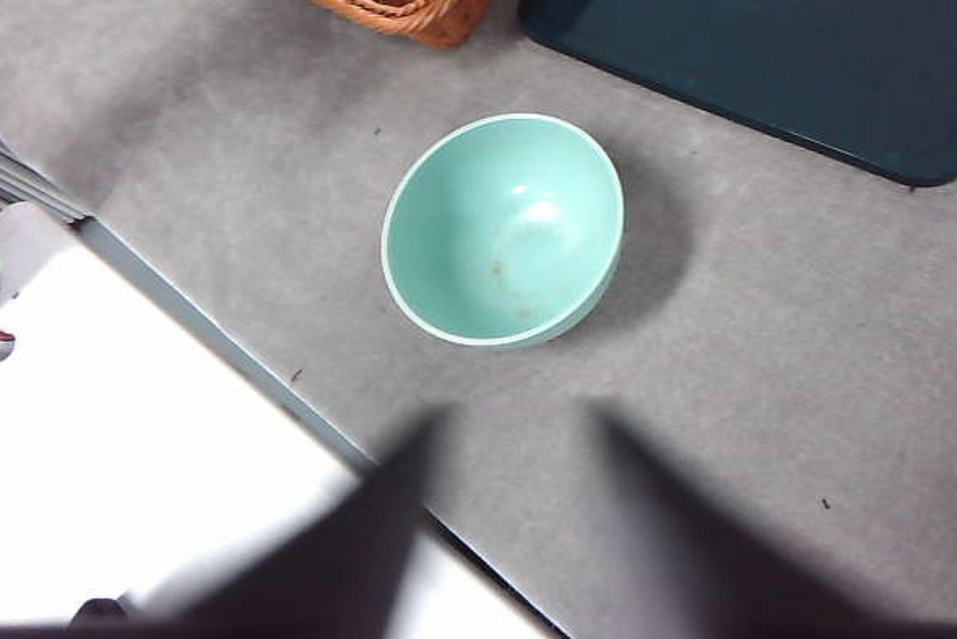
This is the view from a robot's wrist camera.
**Question:** The dark tray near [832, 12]: lateral and vertical shift needed to align the TCP?
**Answer:** In its own frame, the gripper should go toward the dark tray by 168 mm to the right and 47 mm up.

**Question:** how much further does the gripper need to advance to be level with the teal bowl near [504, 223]
**Answer:** In the gripper's forward direction, the gap from the tips to the teal bowl measures 276 mm.

**Question:** Would the hand remain short of the dark tray following a 170 mm forward move along its axis?
**Answer:** yep

**Question:** Does the direction the gripper faces take it within 30 mm of the teal bowl?
**Answer:** nope

